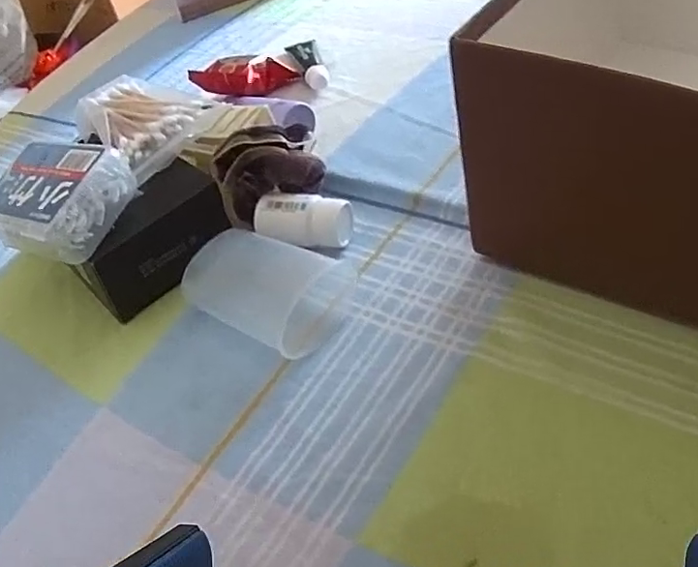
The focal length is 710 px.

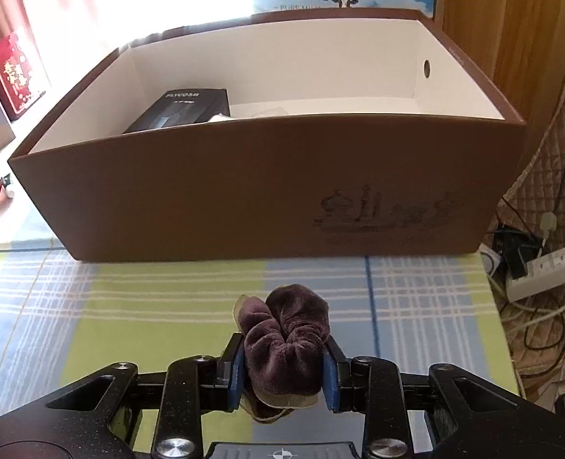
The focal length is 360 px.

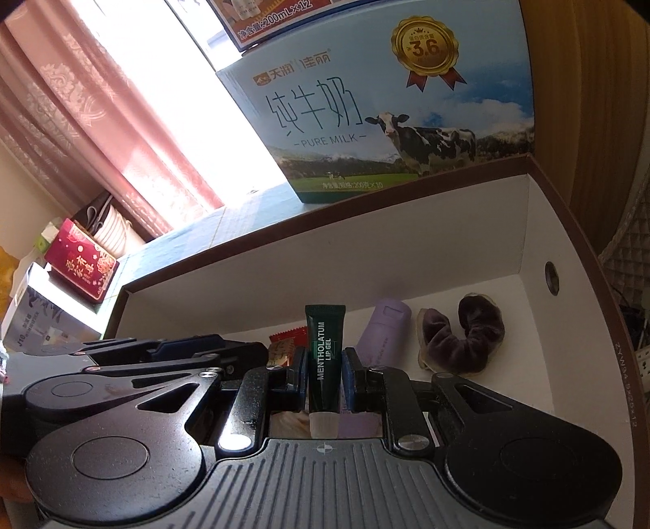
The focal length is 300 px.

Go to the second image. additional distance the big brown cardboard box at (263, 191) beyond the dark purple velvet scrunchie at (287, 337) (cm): 9.1
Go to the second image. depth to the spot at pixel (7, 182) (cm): 39.0
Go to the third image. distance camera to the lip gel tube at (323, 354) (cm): 12.9
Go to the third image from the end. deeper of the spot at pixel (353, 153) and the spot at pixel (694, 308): spot at pixel (353, 153)
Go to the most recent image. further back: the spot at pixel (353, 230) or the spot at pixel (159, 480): spot at pixel (353, 230)
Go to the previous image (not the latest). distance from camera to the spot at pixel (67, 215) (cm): 24.3
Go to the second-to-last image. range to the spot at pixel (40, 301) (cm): 26.6
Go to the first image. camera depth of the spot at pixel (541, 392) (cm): 29.2
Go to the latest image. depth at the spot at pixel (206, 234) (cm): 45.3
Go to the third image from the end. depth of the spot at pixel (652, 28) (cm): 44.9
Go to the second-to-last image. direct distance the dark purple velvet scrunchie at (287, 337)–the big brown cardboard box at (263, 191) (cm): 11.1
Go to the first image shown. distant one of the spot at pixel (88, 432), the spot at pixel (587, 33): spot at pixel (587, 33)
